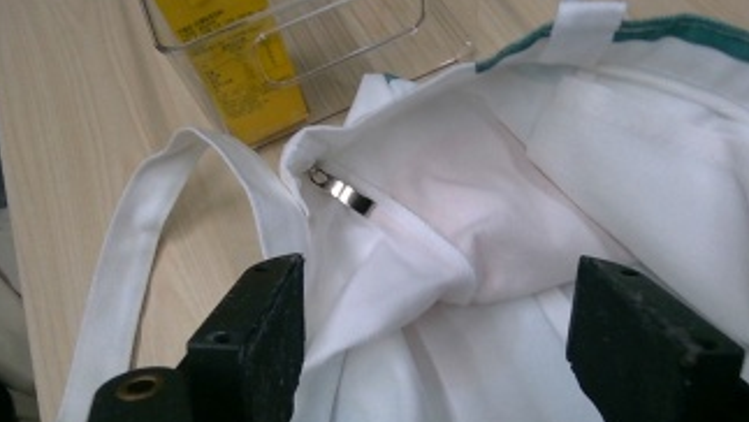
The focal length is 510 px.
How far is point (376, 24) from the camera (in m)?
0.309
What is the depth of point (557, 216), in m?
0.220
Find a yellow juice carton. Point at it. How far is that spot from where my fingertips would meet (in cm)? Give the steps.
Where the fingertips would meet: at (428, 282), depth: about 11.2 cm
Yellow juice carton: at (207, 3), depth: about 19.8 cm
Forward = object depth - fingertip depth = 19.8 - 11.2 = 8.6 cm
Right of the fingertips: about -8.1 cm
Down from the fingertips: about -10.5 cm
Total distance = sqrt(forward^2 + right^2 + down^2) = sqrt(8.6^2 + (-8.1)^2 + (-10.5)^2) = 15.8 cm
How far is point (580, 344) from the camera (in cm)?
9.6
